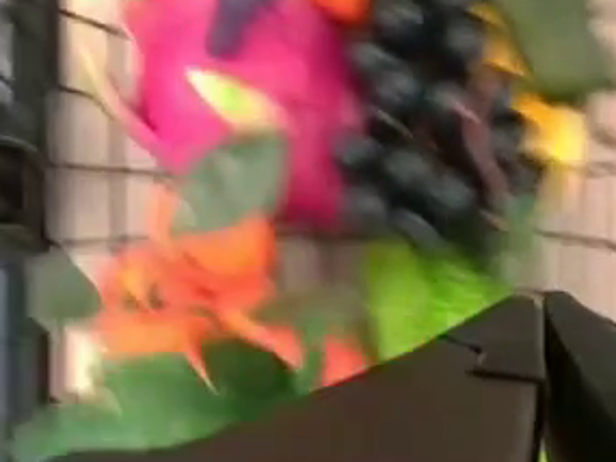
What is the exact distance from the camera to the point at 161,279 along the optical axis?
0.722 ft

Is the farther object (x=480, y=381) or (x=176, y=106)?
(x=176, y=106)

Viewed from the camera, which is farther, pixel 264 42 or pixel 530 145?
pixel 264 42

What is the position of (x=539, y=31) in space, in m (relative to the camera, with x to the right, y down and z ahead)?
(0.076, -0.066, 0.218)

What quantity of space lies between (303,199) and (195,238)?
0.041m

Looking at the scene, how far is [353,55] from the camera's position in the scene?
0.242m

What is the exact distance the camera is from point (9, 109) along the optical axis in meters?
0.348

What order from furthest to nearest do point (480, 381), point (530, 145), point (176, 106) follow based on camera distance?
point (176, 106), point (530, 145), point (480, 381)

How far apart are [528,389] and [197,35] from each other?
8.12 inches

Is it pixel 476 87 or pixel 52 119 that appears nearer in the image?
pixel 476 87

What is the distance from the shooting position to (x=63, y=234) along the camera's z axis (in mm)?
366

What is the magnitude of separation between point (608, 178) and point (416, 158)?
137mm

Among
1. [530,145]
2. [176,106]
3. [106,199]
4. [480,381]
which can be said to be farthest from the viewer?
[106,199]

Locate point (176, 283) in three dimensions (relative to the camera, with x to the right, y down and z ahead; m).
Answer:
(-0.038, 0.016, 0.219)

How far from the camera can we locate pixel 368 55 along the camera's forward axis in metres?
0.229

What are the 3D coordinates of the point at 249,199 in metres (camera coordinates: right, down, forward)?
(-0.017, -0.010, 0.230)

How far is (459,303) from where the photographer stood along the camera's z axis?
22.9 centimetres

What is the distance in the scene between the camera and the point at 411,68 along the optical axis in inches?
8.77

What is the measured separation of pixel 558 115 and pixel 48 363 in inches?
10.66

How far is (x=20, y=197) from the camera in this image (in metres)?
0.345

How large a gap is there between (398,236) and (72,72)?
211 mm

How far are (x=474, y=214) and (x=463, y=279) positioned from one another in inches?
0.92

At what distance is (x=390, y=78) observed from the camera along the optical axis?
0.728 ft
